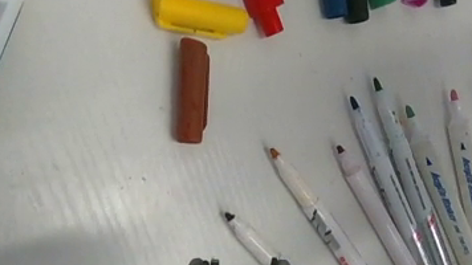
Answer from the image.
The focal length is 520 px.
Question: Tell me how long the yellow pen cap at column 182, row 13 is, end to end.
Answer: close to 4.1 cm

Question: How much jaw opening does the yellow pen cap at column 182, row 13 require?
Answer: About 1.4 cm.

Question: Quick one: depth of the white-barrelled pen at column 325, row 225?
Answer: Estimated at 24.9 cm.

Question: depth from camera for the yellow pen cap at column 182, row 13
Answer: Depth: 20.8 cm.

Question: Compute the norm of the vector from the white-barrelled pen at column 325, row 225 to the yellow pen cap at column 182, row 13.
Answer: Somewhere around 11.5 cm.

